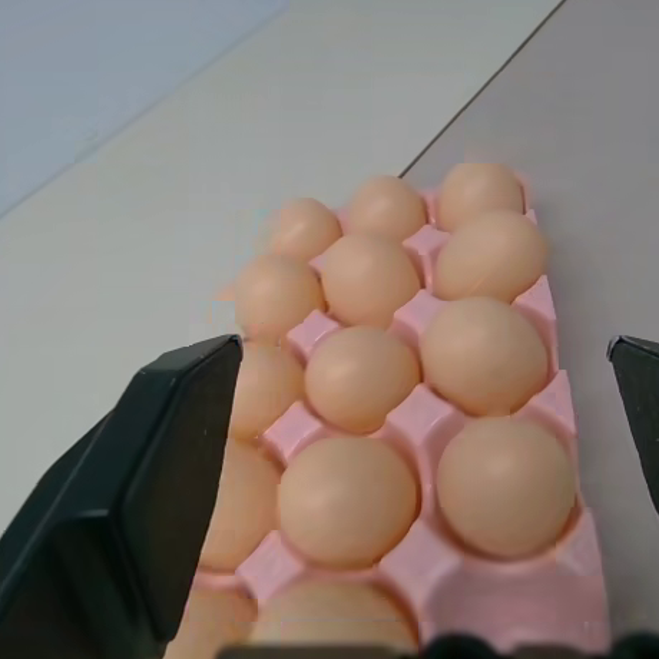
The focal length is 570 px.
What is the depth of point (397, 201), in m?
0.273
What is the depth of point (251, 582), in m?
0.167
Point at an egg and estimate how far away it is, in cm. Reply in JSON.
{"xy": [469, 367], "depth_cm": 18.6}
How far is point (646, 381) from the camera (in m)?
0.092
